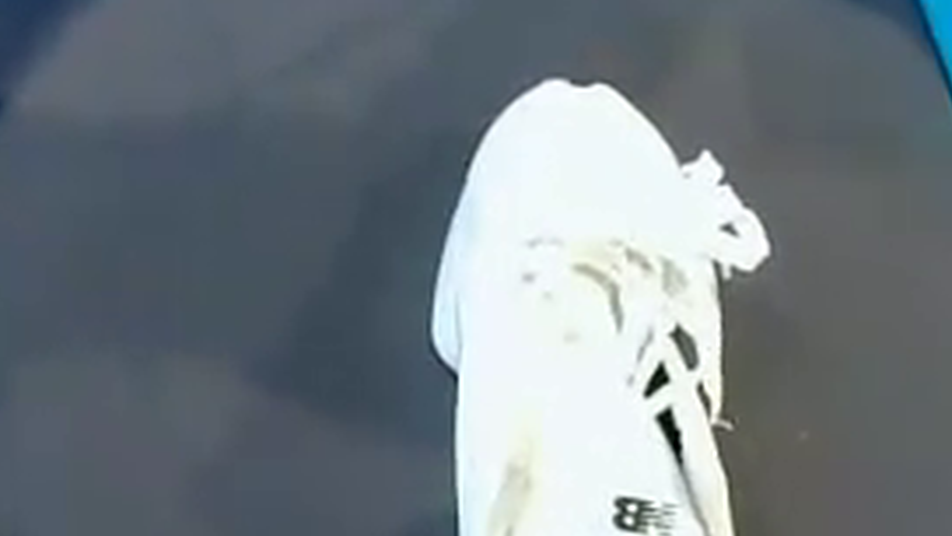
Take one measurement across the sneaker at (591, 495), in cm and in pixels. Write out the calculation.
Physical span ≈ 7.2 cm
Edges: (457, 482), (728, 509)
Apparent span = √((728 - 457)² + (509 - 482)²) = 272 px
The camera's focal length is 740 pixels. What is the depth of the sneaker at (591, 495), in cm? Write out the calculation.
Depth = focal length × physical span / apparent span = 740 × 7.2 / 272 = 19.6 cm
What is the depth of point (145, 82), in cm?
33.6
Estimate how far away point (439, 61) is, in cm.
34.6
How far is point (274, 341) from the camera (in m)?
0.296
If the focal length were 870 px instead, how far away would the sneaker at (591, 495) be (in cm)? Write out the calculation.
Depth = focal length × physical span / apparent span = 870 × 7.2 / 272 = 23.0 cm
